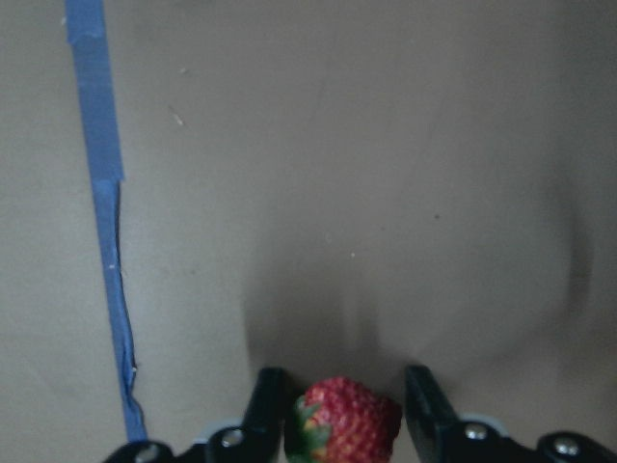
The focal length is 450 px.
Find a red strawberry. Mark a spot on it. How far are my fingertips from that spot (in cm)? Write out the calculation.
Where the fingertips would meet: at (343, 394), depth ≈ 16.0 cm
Red strawberry: at (341, 423), depth ≈ 12.7 cm
Forward = object depth - fingertip depth = 12.7 - 16.0 = -3.3 cm
Right of the fingertips ≈ -0.3 cm
Down from the fingertips ≈ -0.4 cm
Total distance = √(forward² + right² + down²) = √((-3.3)² + (-0.3)² + (-0.4)²) = 3.3 cm
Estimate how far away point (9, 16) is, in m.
0.123
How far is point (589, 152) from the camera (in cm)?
13.4
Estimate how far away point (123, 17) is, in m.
0.124
